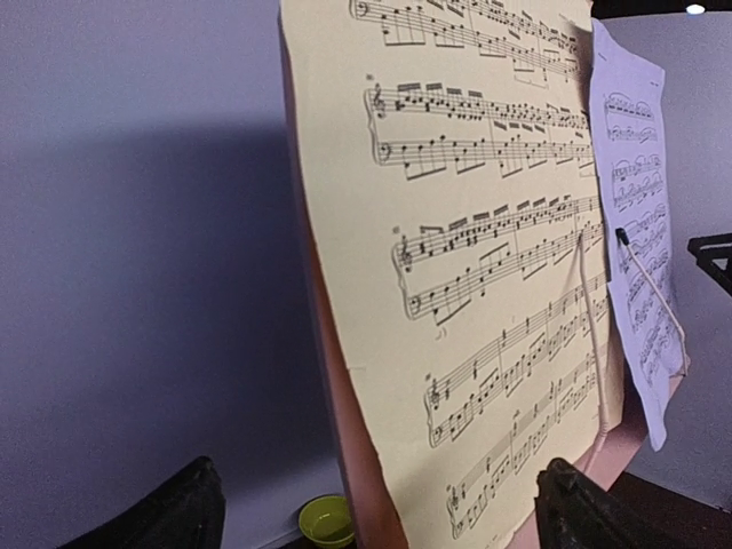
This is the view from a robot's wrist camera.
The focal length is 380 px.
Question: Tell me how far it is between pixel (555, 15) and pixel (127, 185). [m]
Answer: 0.44 metres

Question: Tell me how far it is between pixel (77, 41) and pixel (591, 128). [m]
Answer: 0.51 metres

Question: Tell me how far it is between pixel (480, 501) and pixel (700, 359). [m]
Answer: 0.72 metres

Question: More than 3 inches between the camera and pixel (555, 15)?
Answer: Yes

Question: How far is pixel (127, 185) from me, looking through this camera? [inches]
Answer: 15 inches

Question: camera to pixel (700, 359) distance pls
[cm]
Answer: 56 centimetres

